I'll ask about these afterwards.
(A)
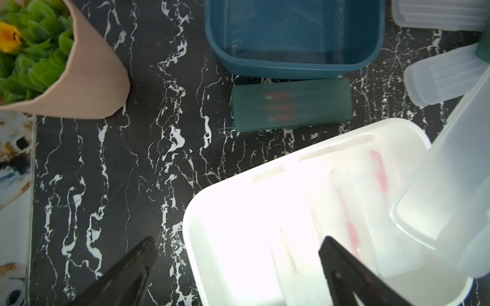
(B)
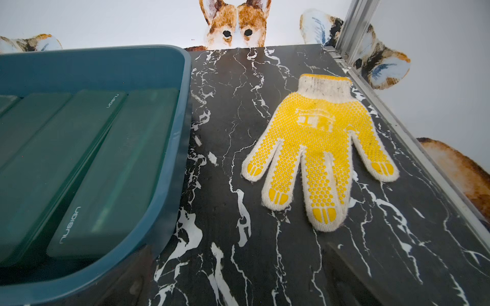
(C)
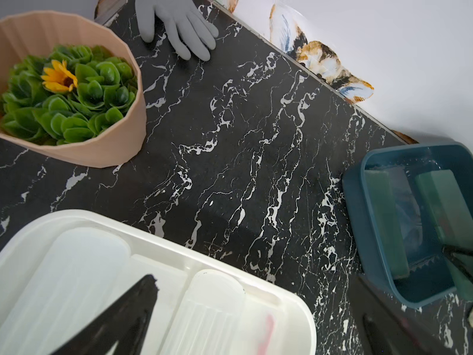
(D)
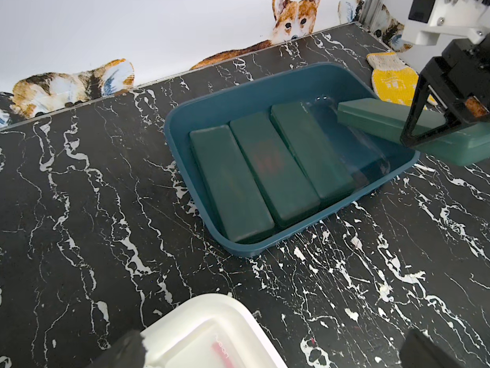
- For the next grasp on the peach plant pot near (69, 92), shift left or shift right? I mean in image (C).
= left
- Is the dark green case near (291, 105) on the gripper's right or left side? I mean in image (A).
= right
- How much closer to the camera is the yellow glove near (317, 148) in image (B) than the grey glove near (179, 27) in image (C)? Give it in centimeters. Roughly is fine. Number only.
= 15
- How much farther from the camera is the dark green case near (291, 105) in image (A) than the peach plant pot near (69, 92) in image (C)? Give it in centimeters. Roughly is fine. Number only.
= 9
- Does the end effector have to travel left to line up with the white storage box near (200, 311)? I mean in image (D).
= yes
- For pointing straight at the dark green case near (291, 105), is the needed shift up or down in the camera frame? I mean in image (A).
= up
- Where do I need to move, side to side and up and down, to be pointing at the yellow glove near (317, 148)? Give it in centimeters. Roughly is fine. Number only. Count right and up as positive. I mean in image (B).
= 9, 0
